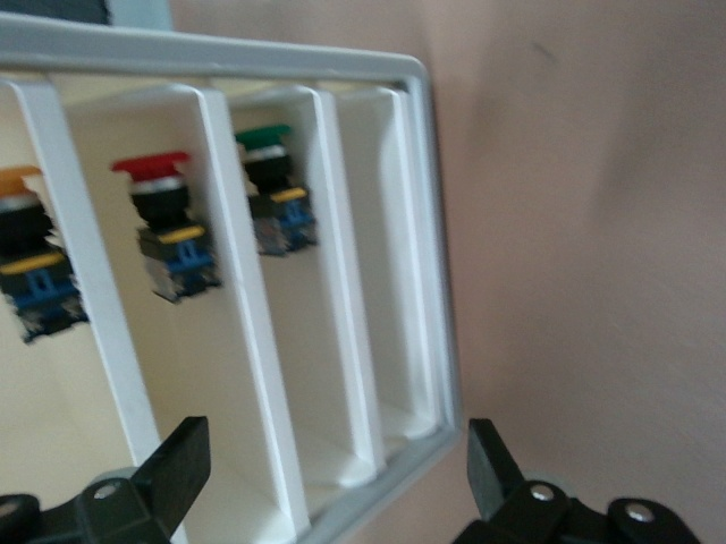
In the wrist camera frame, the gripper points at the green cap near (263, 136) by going up.
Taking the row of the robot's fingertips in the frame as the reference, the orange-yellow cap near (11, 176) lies above it.
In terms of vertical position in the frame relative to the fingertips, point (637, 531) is further down.
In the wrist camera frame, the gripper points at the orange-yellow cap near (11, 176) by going up.
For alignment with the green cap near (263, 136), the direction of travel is left.
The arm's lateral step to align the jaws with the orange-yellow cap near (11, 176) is 14 centimetres to the left.
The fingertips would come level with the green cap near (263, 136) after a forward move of 10 centimetres.
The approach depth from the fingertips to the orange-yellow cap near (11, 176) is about 3 centimetres.
